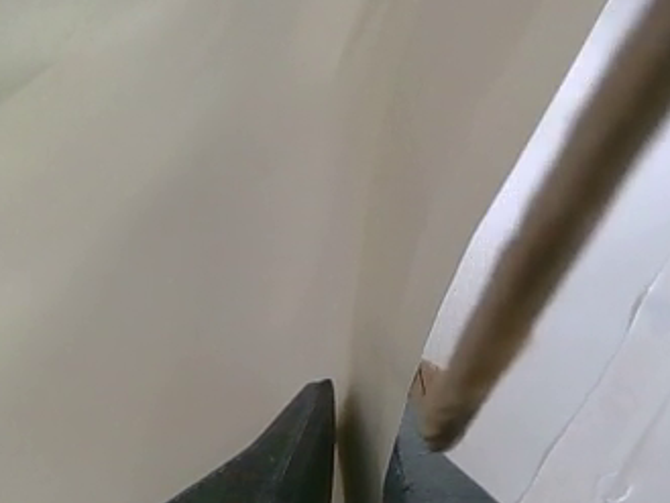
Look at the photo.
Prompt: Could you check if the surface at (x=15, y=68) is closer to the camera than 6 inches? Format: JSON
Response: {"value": false}

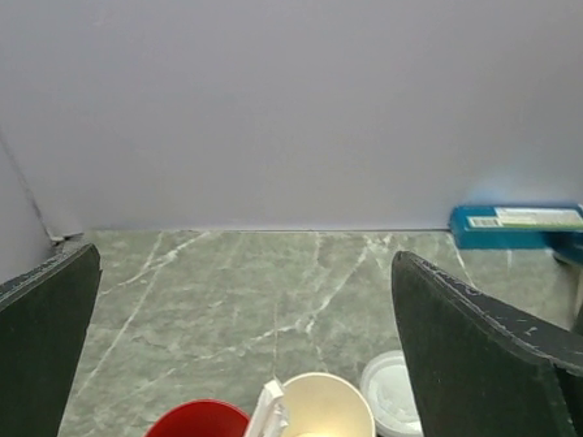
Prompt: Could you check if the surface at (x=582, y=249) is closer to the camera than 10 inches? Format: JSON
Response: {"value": false}

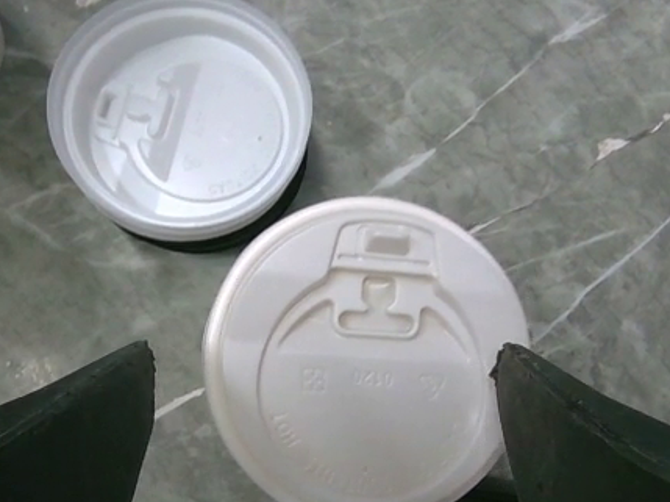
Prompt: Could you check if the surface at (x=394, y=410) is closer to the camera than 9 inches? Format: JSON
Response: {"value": true}

